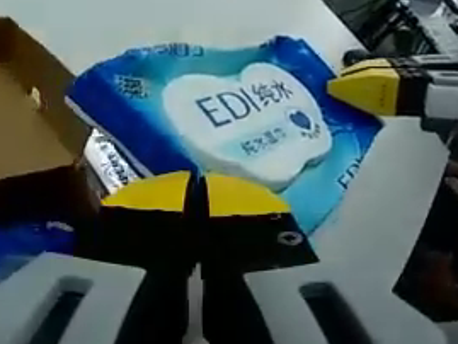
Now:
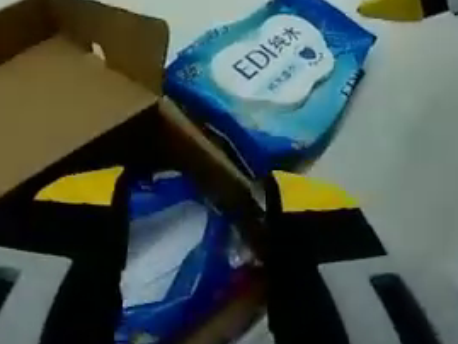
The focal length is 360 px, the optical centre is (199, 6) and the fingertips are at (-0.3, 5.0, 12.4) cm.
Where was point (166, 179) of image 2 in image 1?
[58, 229]
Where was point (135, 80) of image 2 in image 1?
[59, 140]
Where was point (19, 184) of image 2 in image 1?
out of view
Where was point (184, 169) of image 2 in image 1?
[76, 227]
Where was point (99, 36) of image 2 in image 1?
[40, 84]
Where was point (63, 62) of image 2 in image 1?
[2, 93]
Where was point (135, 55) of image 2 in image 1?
[66, 117]
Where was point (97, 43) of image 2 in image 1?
[37, 89]
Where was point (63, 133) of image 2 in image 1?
out of view
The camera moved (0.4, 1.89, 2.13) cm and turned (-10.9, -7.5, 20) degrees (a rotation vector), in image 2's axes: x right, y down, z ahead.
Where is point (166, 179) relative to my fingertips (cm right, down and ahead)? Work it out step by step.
Match in image 1: (58, 229)
Lens distortion: too large to triangulate
Depth by eye ≈ 18.2 cm
Right of the camera ≈ -1.9 cm
Down from the camera ≈ 9.6 cm
From the fingertips = (right, down, depth) - fingertips = (-1.9, 9.6, 18.2) - (-0.3, 5.0, 12.4) = (-1.6, 4.6, 5.8) cm
Between the fingers? no
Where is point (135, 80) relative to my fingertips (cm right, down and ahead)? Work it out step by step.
Match in image 1: (59, 140)
Lens distortion: too large to triangulate
Depth by eye ≈ 19.6 cm
Right of the camera ≈ -3.6 cm
Down from the camera ≈ 4.2 cm
From the fingertips = (right, down, depth) - fingertips = (-3.6, 4.2, 19.6) - (-0.3, 5.0, 12.4) = (-3.3, -0.8, 7.2) cm
Between the fingers? no
